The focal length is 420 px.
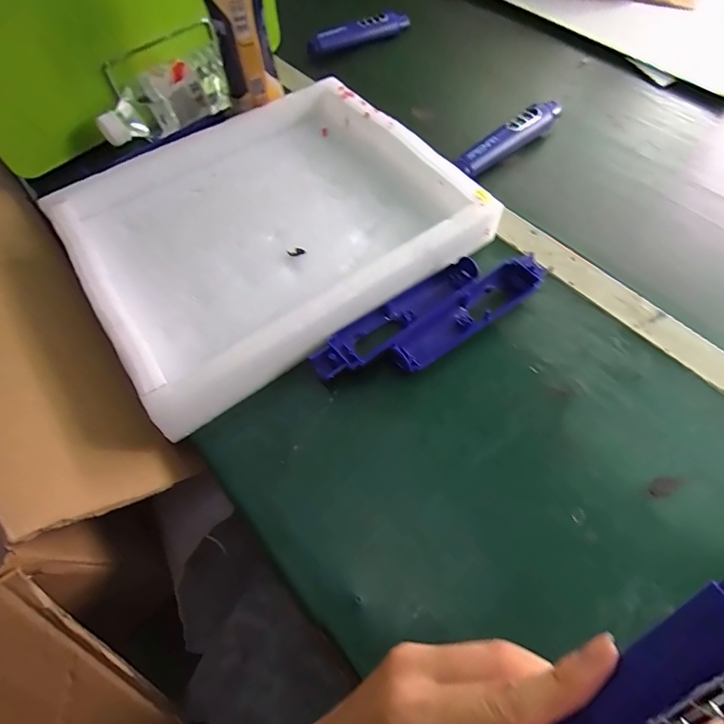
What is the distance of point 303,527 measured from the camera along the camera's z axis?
281 millimetres

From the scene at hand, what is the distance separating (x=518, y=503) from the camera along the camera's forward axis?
0.305 m

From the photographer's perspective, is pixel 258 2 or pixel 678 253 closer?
pixel 258 2

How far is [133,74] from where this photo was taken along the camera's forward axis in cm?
50.9

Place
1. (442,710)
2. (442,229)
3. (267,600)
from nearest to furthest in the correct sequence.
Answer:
(442,710) → (442,229) → (267,600)

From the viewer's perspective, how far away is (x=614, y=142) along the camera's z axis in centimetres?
51.0

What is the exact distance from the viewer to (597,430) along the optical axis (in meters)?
0.329

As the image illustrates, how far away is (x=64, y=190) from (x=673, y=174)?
2.204 ft

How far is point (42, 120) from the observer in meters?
0.409

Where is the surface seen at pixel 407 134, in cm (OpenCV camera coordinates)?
(4.8, -24.2, 44.5)

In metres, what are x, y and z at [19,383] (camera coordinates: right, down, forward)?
(-0.527, 0.033, 0.642)

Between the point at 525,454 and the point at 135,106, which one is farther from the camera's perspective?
the point at 135,106

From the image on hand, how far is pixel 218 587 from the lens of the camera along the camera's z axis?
47.7 centimetres

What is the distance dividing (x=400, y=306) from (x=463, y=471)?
15.3 centimetres

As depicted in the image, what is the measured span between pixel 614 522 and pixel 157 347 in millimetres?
379

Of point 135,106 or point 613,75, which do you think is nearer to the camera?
point 135,106

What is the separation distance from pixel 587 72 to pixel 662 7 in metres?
0.229

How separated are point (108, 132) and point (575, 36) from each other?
2.261 feet

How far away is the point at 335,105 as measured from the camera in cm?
48.1

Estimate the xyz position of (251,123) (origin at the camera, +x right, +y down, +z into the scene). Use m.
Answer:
(-0.127, -0.274, 0.479)

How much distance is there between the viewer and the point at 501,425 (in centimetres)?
32.8

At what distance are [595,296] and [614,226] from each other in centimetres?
15.7

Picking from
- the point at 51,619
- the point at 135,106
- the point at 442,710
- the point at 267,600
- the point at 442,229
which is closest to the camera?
the point at 442,710
